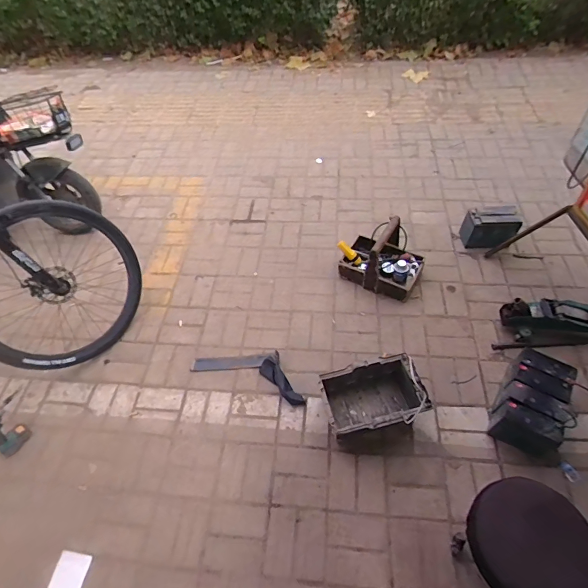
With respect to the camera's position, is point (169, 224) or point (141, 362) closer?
point (141, 362)

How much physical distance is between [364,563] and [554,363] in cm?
91.8

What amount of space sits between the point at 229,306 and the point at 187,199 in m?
0.788

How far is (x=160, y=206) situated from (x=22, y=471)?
4.610 ft

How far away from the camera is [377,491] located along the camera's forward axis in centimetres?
129.6

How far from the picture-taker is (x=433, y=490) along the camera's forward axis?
1.280 m

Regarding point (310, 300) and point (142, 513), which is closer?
point (142, 513)

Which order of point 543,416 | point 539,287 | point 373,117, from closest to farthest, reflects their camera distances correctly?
point 543,416
point 539,287
point 373,117

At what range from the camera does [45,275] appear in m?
1.446

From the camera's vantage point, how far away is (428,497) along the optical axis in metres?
1.271

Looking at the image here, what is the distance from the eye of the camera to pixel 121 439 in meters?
1.442

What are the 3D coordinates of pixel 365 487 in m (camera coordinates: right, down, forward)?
(0.244, 0.657, 1.307)

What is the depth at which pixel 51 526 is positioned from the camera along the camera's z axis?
1.279 m

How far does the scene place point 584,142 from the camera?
1.384 metres

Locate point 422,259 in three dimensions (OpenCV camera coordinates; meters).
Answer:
(0.585, -0.157, 1.750)

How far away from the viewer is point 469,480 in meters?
1.287

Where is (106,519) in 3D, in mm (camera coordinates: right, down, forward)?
(-629, 756, 1286)

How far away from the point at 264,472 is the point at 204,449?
24.4 cm

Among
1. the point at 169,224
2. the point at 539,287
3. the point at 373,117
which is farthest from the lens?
the point at 373,117

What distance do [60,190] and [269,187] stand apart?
42.51 inches

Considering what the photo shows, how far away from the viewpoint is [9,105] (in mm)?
1698

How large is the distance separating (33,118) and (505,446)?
7.789ft

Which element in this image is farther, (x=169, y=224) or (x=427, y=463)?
(x=169, y=224)
